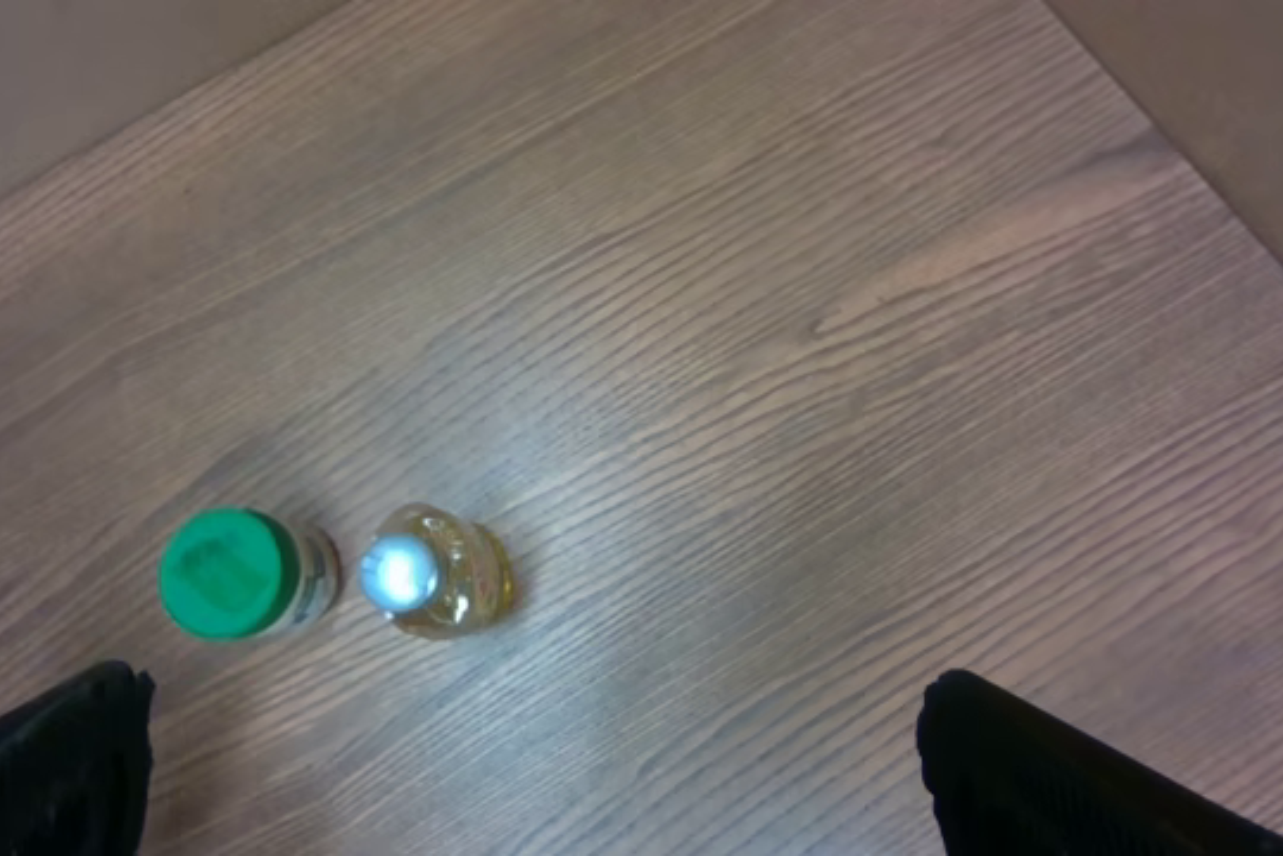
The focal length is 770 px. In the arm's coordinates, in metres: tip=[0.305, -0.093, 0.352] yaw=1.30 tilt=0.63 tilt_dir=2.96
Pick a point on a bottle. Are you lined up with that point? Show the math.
Bottle: pixel (435, 574)
Spot straight below the gripper: (595, 608)
Error right in the image ≈ -0.075 m
Error up in the image ≈ 0.017 m
Image right, in the arm's axes = (cos(yaw), sin(yaw)) = (cos(1.30), sin(1.30)) = (0.267, 0.964)
Image up, in the arm's axes = (-sin(yaw), cos(yaw)) = (-0.964, 0.267)
Move = error right × image right + error up × image up = -0.075 × (0.267, 0.964) + 0.017 × (-0.964, 0.267) = (-0.036, -0.068) m
New position = tip + move = (0.305, -0.093) + (-0.036, -0.068) = (0.269, -0.161) m
Length of the move = √((-0.036)² + (-0.068)²) = 0.077 m
Lined up (within 0.02 m)? 0.077 ≥ 0.02, so no
